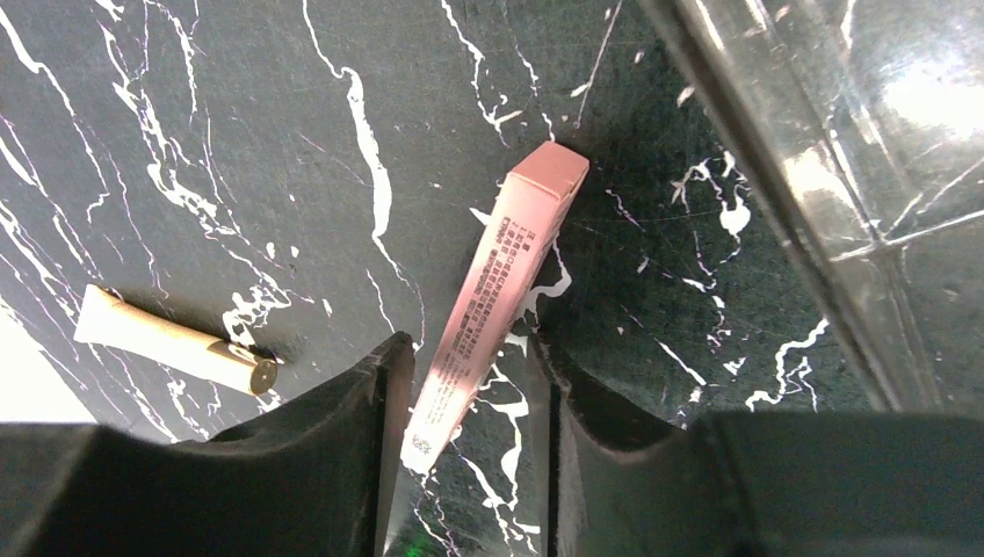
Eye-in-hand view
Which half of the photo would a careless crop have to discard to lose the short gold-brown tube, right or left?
left
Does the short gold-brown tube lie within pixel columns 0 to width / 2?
yes
